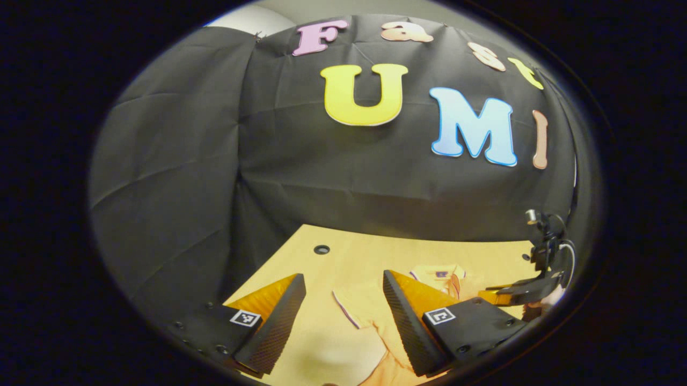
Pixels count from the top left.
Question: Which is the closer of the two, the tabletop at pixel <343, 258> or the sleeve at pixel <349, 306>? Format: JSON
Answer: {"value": "sleeve"}

